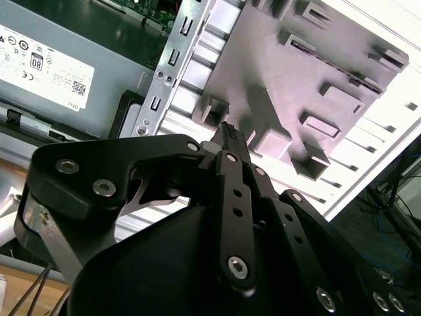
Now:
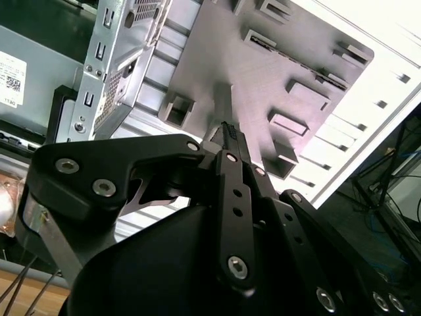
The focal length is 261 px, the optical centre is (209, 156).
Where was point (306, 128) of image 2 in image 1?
[337, 130]
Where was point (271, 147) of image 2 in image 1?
[301, 148]
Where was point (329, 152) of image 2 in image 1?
[357, 153]
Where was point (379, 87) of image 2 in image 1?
[410, 90]
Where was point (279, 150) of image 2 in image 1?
[312, 151]
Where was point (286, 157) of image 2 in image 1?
[319, 158]
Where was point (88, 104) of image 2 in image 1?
[154, 108]
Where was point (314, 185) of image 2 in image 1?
[340, 186]
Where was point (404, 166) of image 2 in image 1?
[414, 166]
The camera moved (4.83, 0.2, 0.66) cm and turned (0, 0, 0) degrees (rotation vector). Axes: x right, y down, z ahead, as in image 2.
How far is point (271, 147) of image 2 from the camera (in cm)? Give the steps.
In image 1: (301, 148)
Lens distortion: small
With the camera's turn undone = (301, 148) rotated by (0, 0, 0) degrees = (301, 148)
Parallax in x = 301 - 271 = 30 px
Pixels from centre = 301 - 209 = 92 px
Depth = (focal length * move right - pixels from centre * move ahead) / parallax = (261 * 4.83 - 92 * 0.66) / 30 = (1260.63 - 60.72) / 30 = 1199.91 / 30 = 40.0 cm
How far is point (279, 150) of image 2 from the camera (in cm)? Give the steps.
In image 1: (312, 151)
Lens distortion: small
With the camera's turn undone = (312, 151) rotated by (0, 0, 0) degrees = (312, 151)
Parallax in x = 312 - 279 = 33 px
Pixels from centre = 312 - 209 = 103 px
Depth = (focal length * move right - pixels from centre * move ahead) / parallax = (261 * 4.83 - 103 * 0.66) / 33 = (1260.63 - 67.98) / 33 = 1192.65 / 33 = 36.1 cm
